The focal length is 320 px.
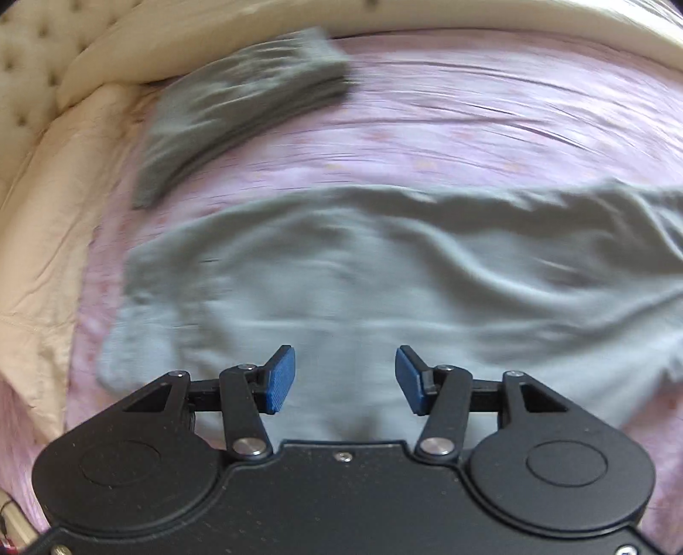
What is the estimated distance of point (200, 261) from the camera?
0.804ft

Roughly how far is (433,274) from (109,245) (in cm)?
38.6

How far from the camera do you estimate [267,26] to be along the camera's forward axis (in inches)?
14.59

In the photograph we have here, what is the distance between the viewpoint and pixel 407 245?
0.703 feet

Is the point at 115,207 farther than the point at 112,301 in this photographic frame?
Yes

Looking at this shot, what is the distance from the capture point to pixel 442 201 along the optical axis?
22.3 cm

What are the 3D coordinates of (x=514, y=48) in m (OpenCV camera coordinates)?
(0.239, -0.322, 0.311)

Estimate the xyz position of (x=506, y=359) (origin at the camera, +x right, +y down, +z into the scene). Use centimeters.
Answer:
(9.6, 4.9, 16.7)

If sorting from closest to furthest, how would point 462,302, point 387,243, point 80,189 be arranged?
point 462,302, point 387,243, point 80,189

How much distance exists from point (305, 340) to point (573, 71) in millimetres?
466

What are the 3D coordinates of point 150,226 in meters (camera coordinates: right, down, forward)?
(-0.223, -0.058, 0.313)

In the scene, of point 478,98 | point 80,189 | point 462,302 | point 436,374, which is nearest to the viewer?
point 436,374

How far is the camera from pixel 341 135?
295 millimetres

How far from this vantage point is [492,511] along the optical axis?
41mm

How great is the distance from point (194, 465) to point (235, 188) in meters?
0.29

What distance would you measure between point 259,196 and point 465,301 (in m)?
0.20

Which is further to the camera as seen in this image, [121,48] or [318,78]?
[121,48]

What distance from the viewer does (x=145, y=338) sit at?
0.23 m

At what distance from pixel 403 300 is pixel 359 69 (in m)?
0.31

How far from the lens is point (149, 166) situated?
0.30 metres

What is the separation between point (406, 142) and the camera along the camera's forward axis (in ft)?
0.90

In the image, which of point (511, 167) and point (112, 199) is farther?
point (112, 199)

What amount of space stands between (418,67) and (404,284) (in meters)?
0.29
